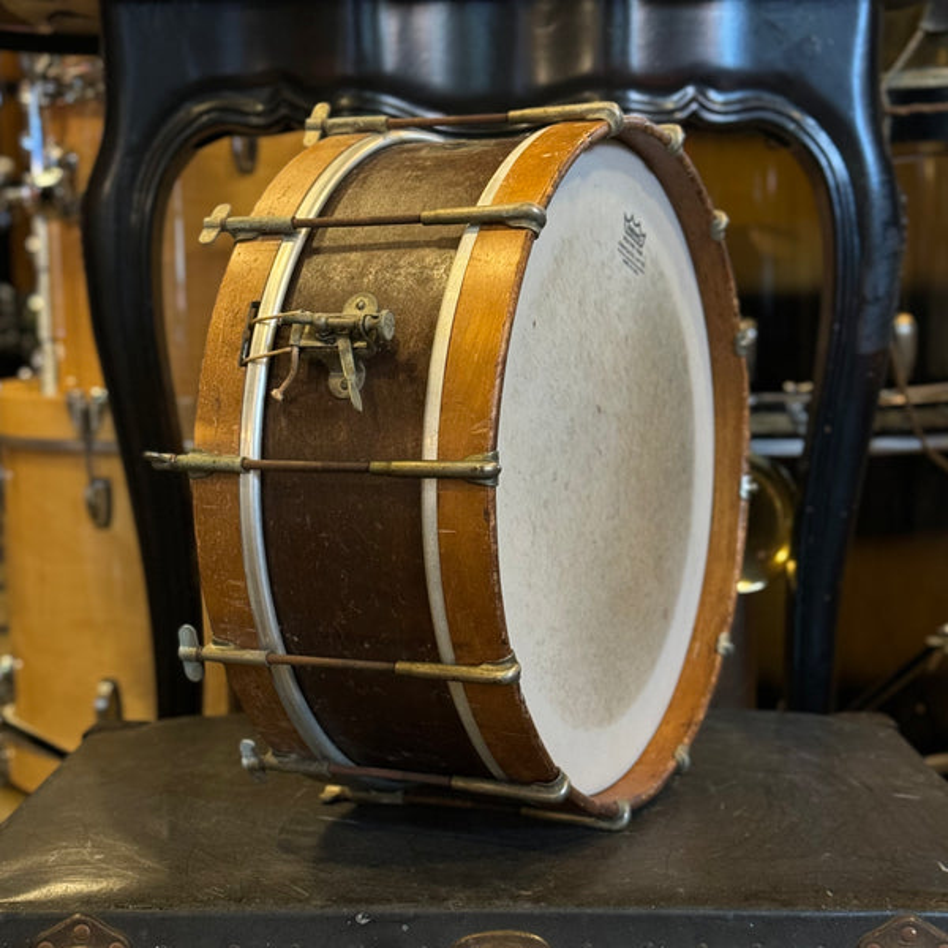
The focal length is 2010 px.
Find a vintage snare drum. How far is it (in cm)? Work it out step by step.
Location: (473, 462)
Edges: (466, 790), (485, 139)
Apparent span = √((485 - 466)² + (790 - 139)²) = 651 px
Real span ≈ 34.1 cm
Distance = focal length × real span / apparent span = 2010 × 34.1 / 651 = 105.3 cm
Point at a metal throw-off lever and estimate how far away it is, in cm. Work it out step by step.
Location: (334, 343)
Edges: (242, 361), (394, 331)
Apparent span = √((394 - 242)² + (361 - 331)²) = 155 px
Real span ≈ 7.7 cm
Distance = focal length × real span / apparent span = 2010 × 7.7 / 155 = 99.9 cm
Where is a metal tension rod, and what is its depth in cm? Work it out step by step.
Location: (384, 470)
Edges: (147, 460), (498, 470)
Apparent span = √((498 - 147)² + (470 - 460)²) = 351 px
Real span ≈ 17.9 cm
Distance = focal length × real span / apparent span = 2010 × 17.9 / 351 = 102.5 cm
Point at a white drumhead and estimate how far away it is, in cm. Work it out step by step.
Location: (607, 465)
Edges: (593, 792), (612, 142)
Apparent span = √((612 - 593)² + (792 - 142)²) = 650 px
Real span ≈ 36.9 cm
Distance = focal length × real span / apparent span = 2010 × 36.9 / 650 = 114.1 cm
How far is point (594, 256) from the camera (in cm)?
111.5
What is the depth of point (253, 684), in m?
1.062
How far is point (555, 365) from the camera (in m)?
1.071
